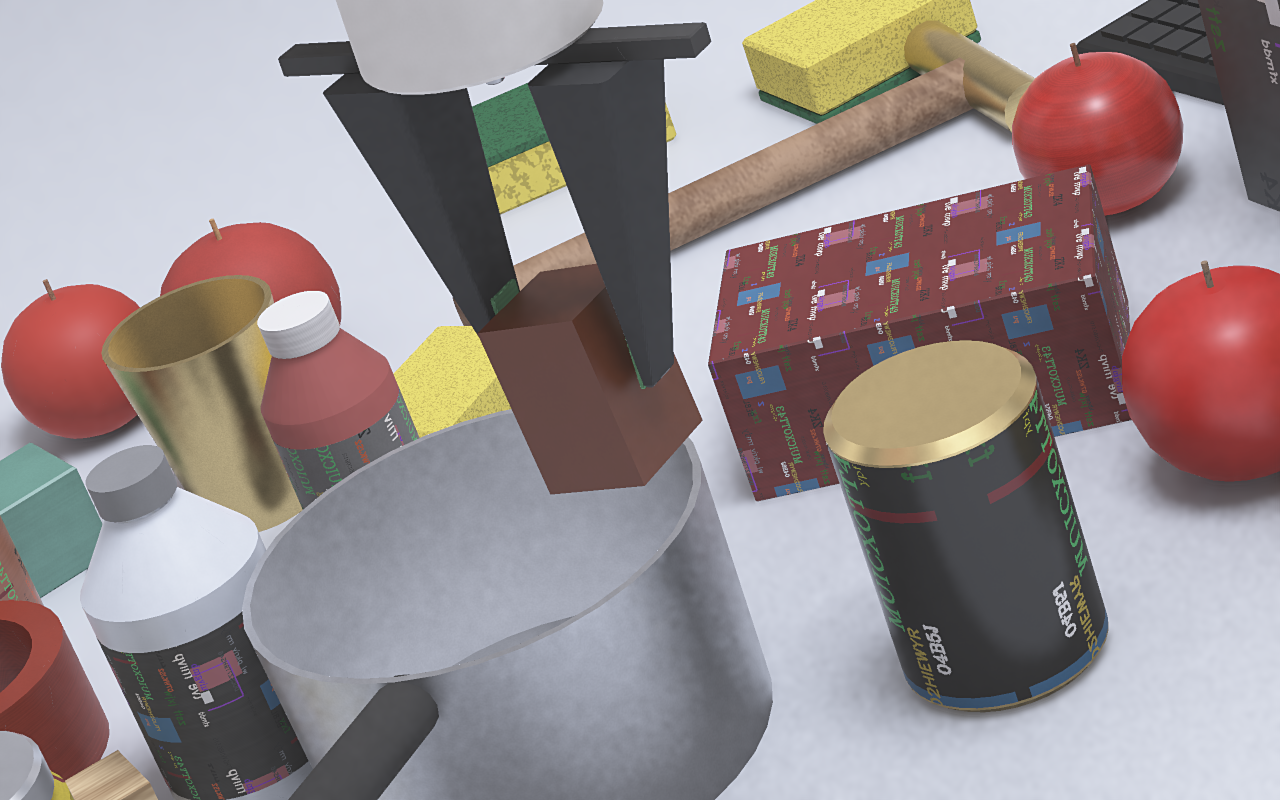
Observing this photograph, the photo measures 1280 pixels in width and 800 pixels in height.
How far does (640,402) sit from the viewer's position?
2.831ft

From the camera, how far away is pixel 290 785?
3.926 feet

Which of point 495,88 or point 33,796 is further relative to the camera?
point 495,88

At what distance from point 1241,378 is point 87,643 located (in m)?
0.504

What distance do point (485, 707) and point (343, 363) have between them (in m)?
0.252

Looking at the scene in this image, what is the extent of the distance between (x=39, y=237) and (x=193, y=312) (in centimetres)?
38.0

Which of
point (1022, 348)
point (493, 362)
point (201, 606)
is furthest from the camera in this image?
point (1022, 348)

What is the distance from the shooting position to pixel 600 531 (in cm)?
122.6

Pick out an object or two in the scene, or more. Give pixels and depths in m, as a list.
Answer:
- can (967, 525): 1.076 m
- box (913, 294): 1.253 m

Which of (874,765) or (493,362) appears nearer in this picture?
(493,362)

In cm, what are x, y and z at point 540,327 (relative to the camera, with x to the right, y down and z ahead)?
(-2.6, -1.9, 84.9)

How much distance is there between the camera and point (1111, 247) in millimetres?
1311

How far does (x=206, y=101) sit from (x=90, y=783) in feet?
2.418

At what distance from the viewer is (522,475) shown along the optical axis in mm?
1222

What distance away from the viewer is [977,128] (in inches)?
59.70

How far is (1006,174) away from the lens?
146.6 cm

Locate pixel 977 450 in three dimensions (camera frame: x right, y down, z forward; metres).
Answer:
(0.110, 0.017, 1.065)

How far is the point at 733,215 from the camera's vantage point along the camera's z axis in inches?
59.07
